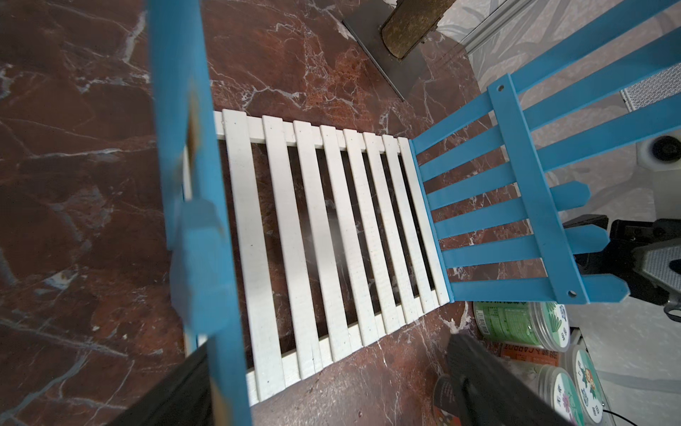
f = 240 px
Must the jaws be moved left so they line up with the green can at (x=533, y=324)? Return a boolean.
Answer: False
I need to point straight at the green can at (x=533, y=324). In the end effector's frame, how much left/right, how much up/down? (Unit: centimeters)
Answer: Right: 24.1 centimeters, down: 16.2 centimeters
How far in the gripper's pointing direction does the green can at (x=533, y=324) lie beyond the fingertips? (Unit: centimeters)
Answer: Approximately 14.2 centimeters
